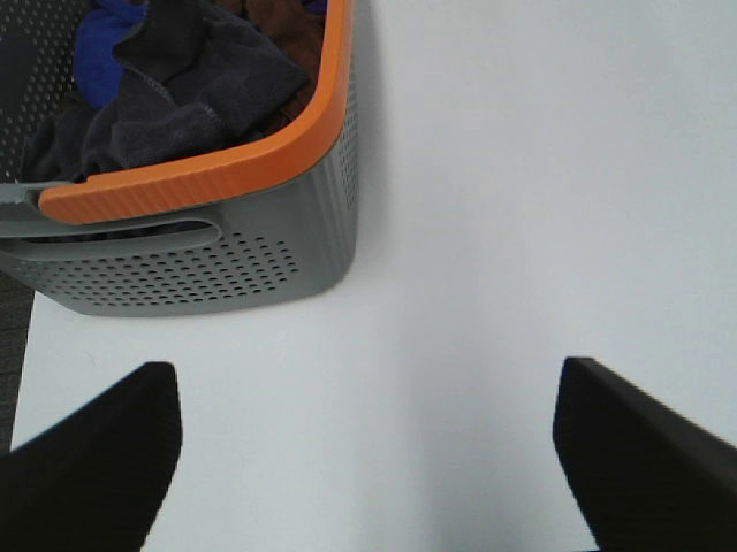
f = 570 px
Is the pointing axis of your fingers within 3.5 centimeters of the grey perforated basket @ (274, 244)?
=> no
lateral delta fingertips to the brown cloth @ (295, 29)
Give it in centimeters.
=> 4.9 centimeters left
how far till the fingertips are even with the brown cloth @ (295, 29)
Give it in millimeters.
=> about 373 millimeters
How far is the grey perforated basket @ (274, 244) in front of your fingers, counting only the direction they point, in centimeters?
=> about 21.7 centimeters
